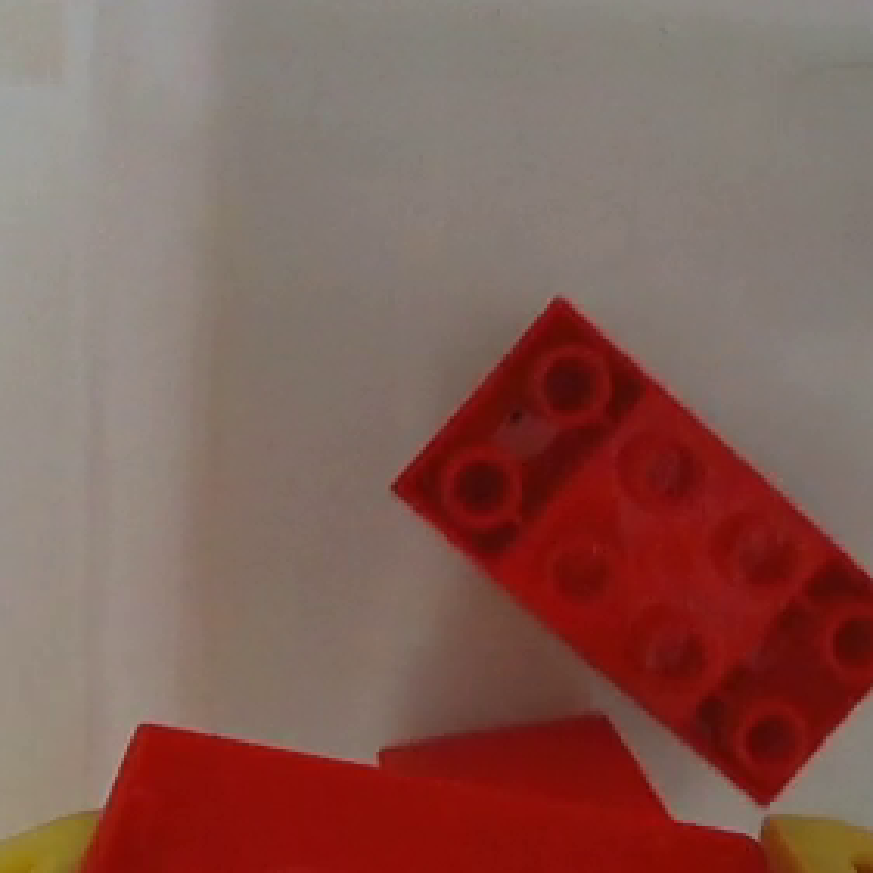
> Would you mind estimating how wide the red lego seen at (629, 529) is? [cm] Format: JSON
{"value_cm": 3.1}
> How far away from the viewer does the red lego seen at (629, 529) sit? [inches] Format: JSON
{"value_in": 5.9}
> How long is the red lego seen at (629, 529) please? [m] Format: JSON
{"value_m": 0.062}
